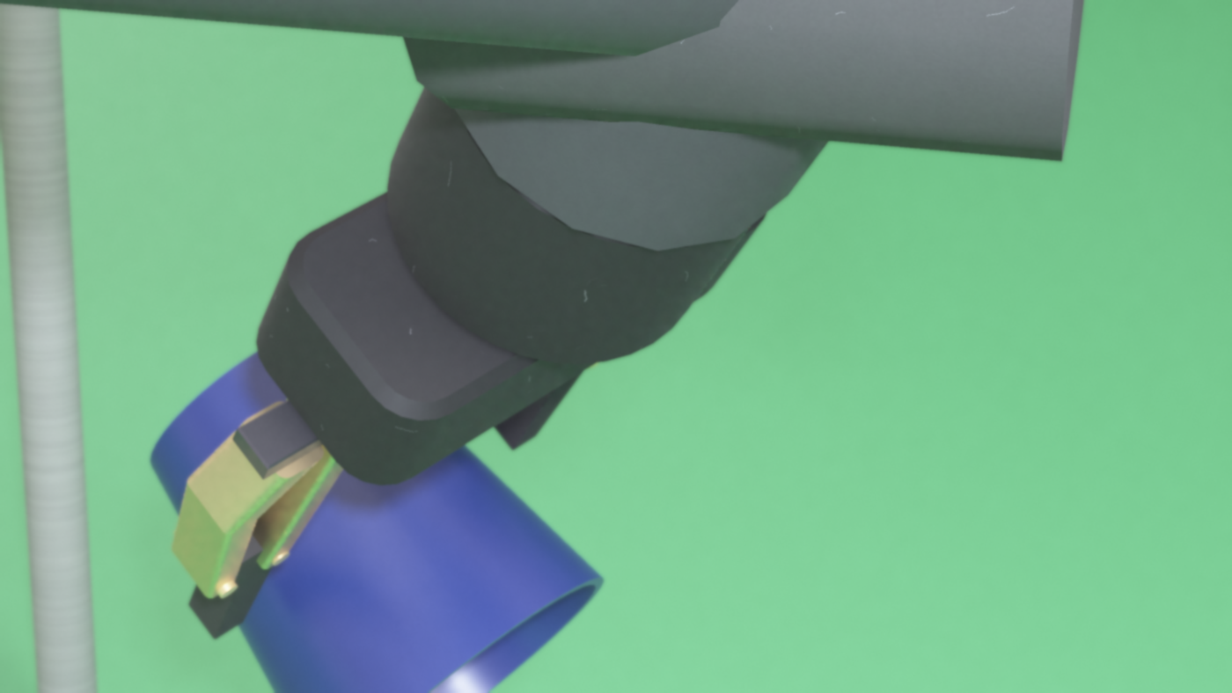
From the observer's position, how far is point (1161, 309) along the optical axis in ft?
5.863

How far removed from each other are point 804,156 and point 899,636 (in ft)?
2.858

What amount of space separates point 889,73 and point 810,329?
138.3 centimetres

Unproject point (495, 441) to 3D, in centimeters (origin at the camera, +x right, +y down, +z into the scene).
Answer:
(-8.0, 6.3, 148.9)

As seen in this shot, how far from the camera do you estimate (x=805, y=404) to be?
1.569 m

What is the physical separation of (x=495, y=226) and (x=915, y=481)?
1056mm

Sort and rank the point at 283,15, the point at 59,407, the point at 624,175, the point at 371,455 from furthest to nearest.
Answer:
1. the point at 59,407
2. the point at 371,455
3. the point at 624,175
4. the point at 283,15

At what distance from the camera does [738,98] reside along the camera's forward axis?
1.151 ft

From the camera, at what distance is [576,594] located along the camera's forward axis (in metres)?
0.616

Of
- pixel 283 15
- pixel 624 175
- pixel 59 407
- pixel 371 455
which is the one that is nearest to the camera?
pixel 283 15

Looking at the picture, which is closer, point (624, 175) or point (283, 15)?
point (283, 15)

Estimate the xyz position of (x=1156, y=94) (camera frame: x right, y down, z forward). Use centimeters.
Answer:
(59.9, -27.9, 248.6)

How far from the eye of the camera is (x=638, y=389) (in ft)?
5.205

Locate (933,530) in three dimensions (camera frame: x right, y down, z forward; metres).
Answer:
(0.195, 0.113, 1.375)

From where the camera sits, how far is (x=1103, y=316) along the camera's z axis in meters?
1.767

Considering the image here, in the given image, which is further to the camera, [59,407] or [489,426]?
[59,407]

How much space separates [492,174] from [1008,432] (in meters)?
1.162

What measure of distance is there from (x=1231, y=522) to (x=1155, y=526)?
5.0 cm

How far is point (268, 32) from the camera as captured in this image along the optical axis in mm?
2648

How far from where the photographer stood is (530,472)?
56.73 inches

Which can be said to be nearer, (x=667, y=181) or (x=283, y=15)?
(x=283, y=15)

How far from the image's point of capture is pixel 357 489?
0.568 m

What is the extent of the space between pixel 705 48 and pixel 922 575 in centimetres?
100.3
